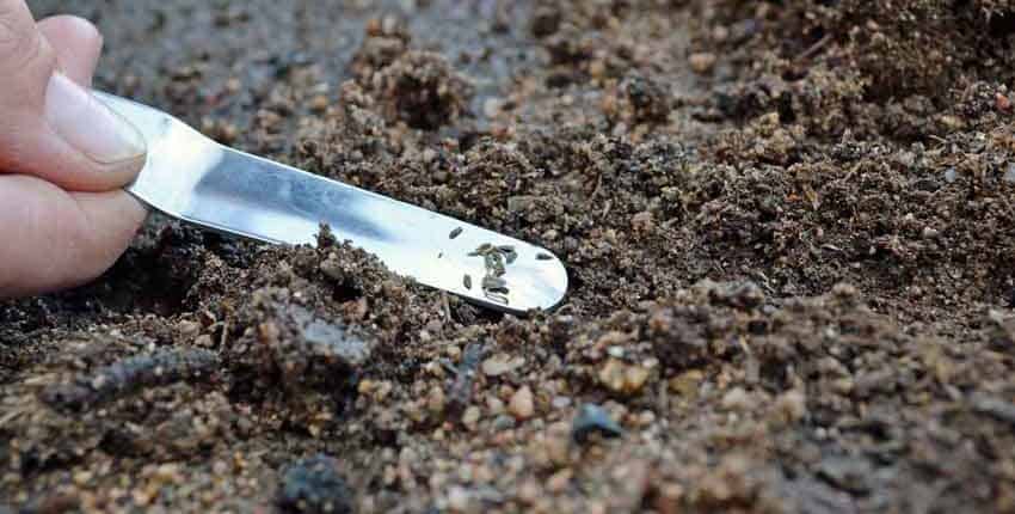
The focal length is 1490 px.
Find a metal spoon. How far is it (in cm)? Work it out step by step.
Position in the image: (332, 203)
Endpoints: (99, 96), (565, 289)
Span in the image = sqrt((565 - 99)^2 + (289 - 96)^2) = 504 px
Real span: about 6.8 cm
Distance from the camera = focal length * real span / span in the image = 1490 * 6.8 / 504 = 20.1 cm
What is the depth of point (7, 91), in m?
0.189
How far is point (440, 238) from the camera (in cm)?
20.2
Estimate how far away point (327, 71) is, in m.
0.254
